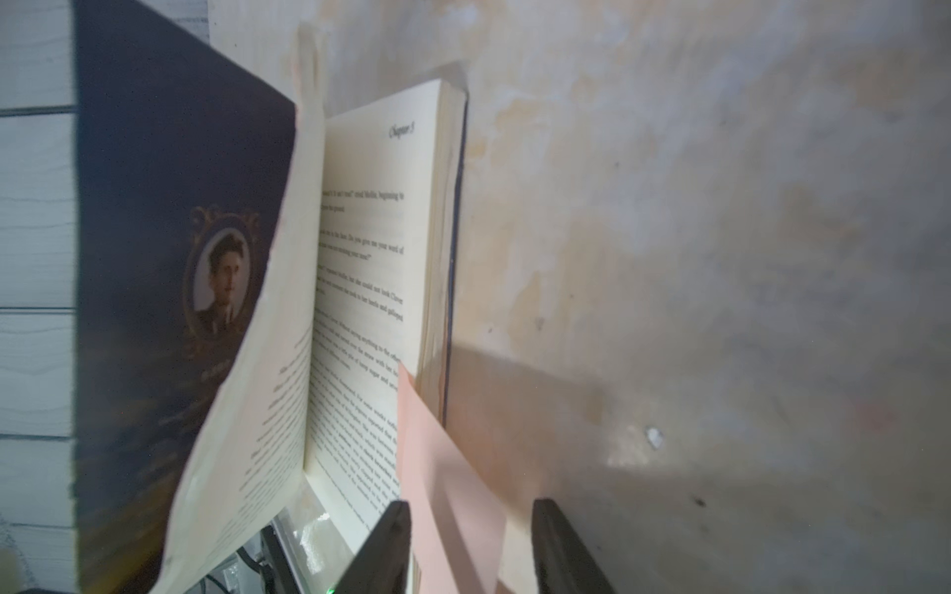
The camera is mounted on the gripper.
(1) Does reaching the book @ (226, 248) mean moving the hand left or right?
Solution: left
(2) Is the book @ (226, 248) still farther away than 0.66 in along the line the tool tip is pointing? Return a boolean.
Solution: True
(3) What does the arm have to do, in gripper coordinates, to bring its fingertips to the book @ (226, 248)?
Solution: Left 3.2 in, up 2.3 in, forward 1.6 in
